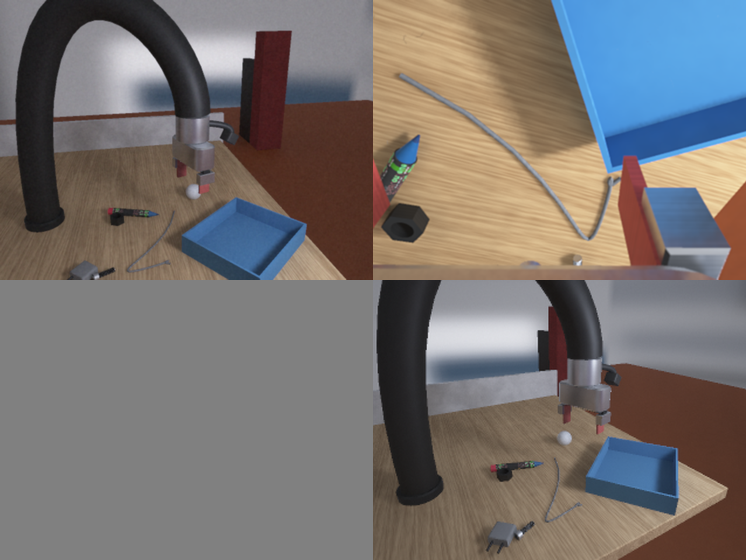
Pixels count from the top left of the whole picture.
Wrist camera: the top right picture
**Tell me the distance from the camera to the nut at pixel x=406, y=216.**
10.7 inches

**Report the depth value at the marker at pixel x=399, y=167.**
9.4 inches

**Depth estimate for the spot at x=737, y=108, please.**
8.5 inches

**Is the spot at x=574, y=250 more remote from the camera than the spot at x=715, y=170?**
yes

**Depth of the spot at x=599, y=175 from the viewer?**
10.5 inches

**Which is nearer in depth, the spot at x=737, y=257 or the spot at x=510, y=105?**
the spot at x=510, y=105

